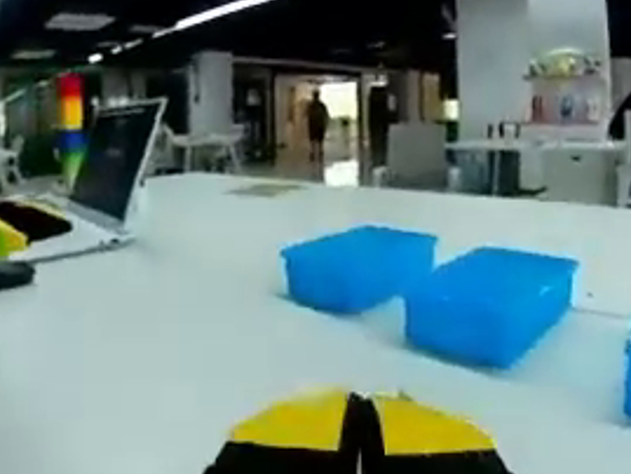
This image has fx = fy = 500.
depth at the spot at pixel (137, 62) ... 5.23 meters.
depth at the spot at pixel (503, 69) ... 4.44 meters.
depth at the spot at pixel (604, 329) ... 0.42 meters.
depth at the spot at pixel (564, 43) ... 3.47 meters.
